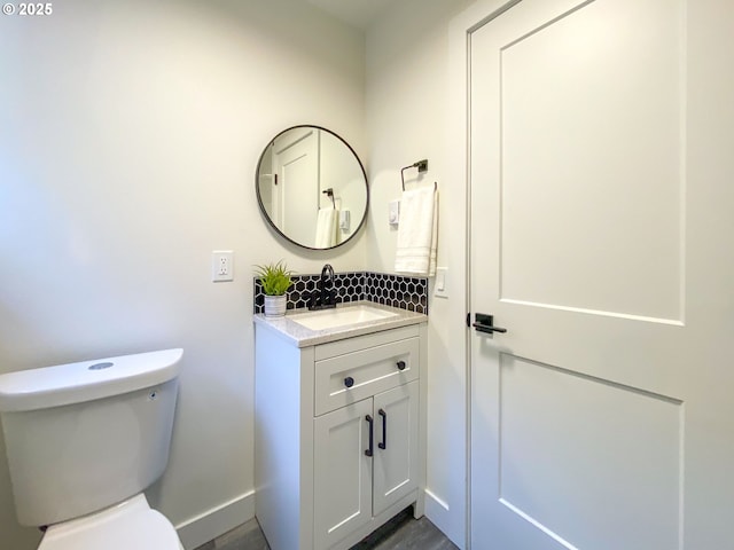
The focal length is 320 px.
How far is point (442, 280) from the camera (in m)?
1.413
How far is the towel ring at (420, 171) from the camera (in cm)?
147.8
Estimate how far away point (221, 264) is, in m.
1.394
